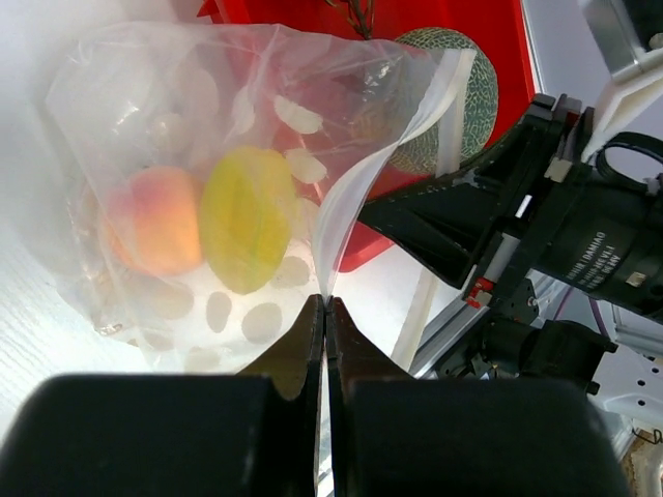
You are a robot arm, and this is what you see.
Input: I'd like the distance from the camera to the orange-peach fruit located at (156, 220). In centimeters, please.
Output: 30.3 cm
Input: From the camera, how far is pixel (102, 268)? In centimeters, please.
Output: 30.0 cm
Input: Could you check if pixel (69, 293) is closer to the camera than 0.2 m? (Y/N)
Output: N
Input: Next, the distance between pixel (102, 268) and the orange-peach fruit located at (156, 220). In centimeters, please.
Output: 5.5 cm
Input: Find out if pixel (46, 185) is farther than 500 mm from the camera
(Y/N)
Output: N
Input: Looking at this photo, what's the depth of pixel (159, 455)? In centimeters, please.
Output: 2.9 cm
